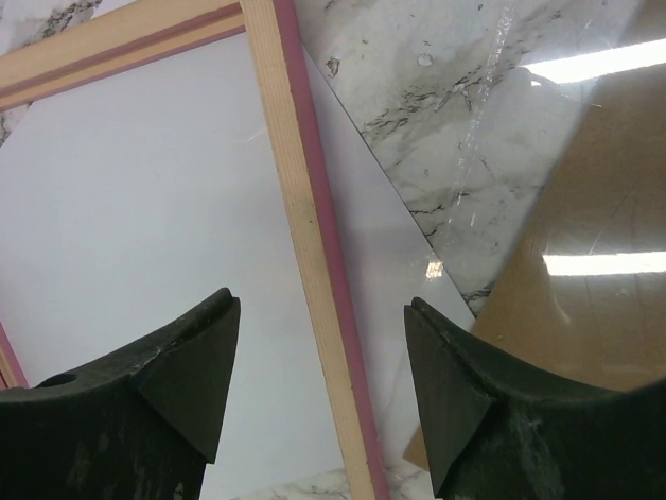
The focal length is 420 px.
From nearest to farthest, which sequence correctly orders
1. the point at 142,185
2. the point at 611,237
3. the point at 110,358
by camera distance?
the point at 110,358, the point at 611,237, the point at 142,185

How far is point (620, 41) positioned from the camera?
150 millimetres

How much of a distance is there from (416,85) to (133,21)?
133 millimetres

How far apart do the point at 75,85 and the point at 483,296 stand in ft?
0.83

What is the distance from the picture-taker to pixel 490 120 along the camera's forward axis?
0.569ft

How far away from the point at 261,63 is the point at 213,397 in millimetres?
136

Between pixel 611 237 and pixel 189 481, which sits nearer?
pixel 189 481

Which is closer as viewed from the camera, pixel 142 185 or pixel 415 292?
pixel 415 292

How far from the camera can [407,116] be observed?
18.4 cm

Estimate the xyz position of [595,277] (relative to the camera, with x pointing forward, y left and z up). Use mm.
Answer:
(178, -114, -12)

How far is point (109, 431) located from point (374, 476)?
0.20 m

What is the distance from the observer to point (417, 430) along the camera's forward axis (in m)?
0.23

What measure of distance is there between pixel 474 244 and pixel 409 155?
0.05 meters

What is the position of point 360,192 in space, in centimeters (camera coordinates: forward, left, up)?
(20.3, -1.3, 2.8)

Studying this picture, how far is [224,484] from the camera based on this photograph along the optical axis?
1.022 ft

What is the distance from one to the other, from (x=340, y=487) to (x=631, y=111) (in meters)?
0.26

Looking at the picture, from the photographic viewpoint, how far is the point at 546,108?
165 mm

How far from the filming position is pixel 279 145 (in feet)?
0.62

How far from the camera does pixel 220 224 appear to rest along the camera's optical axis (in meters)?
0.24

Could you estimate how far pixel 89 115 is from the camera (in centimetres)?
24.5

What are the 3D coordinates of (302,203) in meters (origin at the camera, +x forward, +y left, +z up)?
(0.193, 0.014, 0.022)

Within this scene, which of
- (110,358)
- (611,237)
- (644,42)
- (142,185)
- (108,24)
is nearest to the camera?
(110,358)

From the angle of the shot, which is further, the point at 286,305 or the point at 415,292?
the point at 286,305
